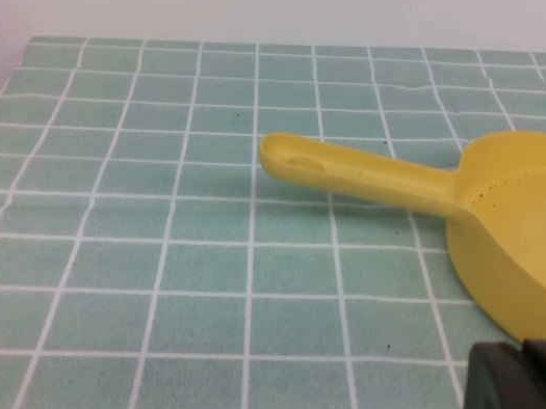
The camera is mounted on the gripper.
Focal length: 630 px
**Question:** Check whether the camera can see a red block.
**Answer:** no

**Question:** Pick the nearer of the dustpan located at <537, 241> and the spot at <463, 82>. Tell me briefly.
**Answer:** That's the dustpan located at <537, 241>.

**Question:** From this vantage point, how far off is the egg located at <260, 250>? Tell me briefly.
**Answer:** I don't see an egg.

